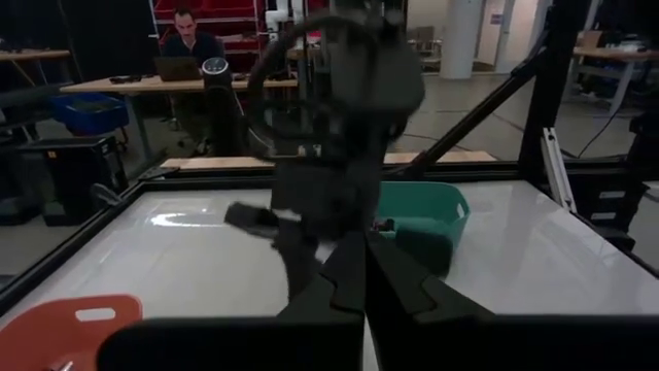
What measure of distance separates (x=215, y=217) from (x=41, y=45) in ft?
14.344

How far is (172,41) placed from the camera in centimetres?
300.2

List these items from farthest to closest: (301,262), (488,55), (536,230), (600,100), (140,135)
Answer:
(488,55) → (600,100) → (140,135) → (536,230) → (301,262)

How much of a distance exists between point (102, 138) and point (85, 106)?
4.246ft

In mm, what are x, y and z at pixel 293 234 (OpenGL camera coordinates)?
(-30, -36, -266)

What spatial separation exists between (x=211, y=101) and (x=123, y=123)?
2.020 metres

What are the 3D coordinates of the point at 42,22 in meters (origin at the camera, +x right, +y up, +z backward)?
(-3.009, 1.733, -3.442)

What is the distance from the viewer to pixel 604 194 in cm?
62.9

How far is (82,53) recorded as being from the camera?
347.9cm

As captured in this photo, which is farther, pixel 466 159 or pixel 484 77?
pixel 484 77

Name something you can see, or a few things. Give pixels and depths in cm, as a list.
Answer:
- table [134,86]: 265.3 cm

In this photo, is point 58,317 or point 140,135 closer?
point 58,317

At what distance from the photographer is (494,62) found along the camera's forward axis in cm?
460.0

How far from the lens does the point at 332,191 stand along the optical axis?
220 mm

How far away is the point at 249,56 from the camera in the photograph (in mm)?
3482

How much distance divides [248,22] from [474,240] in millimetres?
3621

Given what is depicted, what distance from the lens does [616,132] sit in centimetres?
329.7

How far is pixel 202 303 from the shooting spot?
1.201 ft
